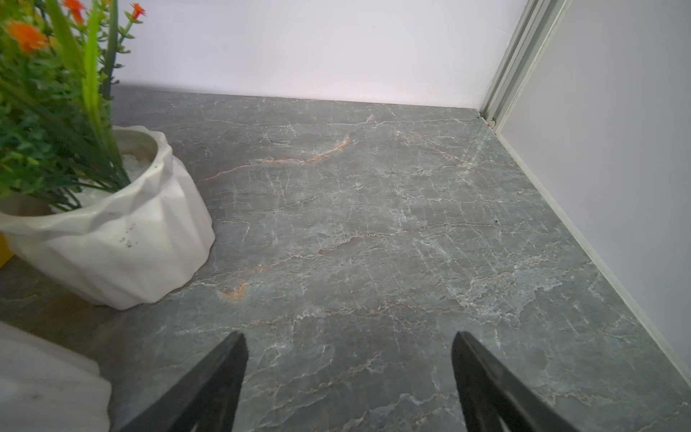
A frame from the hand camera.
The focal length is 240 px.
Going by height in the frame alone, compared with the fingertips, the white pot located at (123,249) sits higher.
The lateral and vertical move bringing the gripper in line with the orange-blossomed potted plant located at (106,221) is 12.5 centimetres to the left and 2.7 centimetres up.
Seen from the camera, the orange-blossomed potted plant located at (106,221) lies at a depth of 12.4 centimetres.
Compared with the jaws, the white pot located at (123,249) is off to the left.
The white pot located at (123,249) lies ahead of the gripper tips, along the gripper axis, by 4.7 centimetres.
